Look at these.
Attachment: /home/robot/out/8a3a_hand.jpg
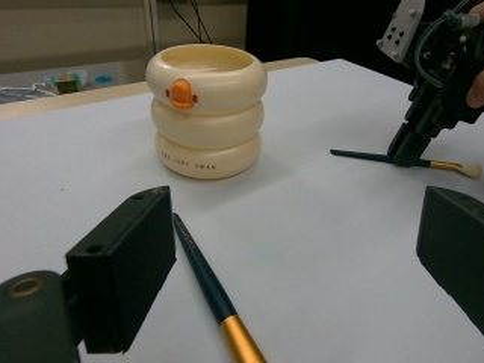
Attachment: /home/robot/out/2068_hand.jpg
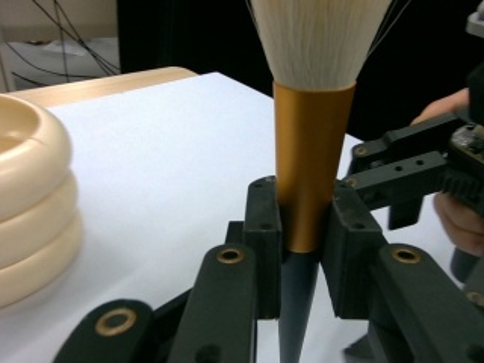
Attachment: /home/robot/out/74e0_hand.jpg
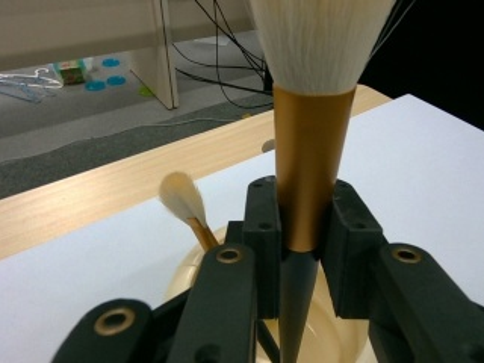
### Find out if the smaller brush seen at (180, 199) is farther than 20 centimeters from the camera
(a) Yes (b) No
(b) No

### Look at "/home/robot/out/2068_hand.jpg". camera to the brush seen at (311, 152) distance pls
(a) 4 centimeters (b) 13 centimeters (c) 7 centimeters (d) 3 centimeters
(c) 7 centimeters

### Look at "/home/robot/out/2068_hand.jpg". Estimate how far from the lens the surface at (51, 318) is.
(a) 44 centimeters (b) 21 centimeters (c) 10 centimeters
(b) 21 centimeters

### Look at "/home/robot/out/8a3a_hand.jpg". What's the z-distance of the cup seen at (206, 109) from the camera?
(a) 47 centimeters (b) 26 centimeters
(b) 26 centimeters

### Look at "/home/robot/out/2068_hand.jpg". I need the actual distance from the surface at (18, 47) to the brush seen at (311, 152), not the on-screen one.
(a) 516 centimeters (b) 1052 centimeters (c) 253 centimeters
(c) 253 centimeters

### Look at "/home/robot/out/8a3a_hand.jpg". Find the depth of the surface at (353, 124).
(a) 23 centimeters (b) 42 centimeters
(b) 42 centimeters

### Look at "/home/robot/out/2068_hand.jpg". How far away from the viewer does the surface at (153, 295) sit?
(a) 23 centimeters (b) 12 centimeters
(a) 23 centimeters

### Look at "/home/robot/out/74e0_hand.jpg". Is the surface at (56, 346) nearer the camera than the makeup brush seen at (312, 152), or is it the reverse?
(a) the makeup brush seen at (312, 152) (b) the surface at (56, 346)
(a) the makeup brush seen at (312, 152)

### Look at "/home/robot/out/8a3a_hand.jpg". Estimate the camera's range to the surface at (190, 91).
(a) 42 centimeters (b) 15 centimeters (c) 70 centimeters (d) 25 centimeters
(d) 25 centimeters

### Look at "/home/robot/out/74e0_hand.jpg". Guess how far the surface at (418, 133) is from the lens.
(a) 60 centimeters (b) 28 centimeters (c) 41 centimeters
(c) 41 centimeters

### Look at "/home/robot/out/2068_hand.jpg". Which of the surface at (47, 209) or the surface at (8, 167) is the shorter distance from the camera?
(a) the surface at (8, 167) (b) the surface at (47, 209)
(a) the surface at (8, 167)

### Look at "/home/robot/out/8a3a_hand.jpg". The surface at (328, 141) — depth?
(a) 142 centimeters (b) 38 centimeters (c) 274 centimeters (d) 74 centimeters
(b) 38 centimeters

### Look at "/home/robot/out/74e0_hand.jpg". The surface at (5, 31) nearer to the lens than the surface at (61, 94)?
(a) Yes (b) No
(a) Yes

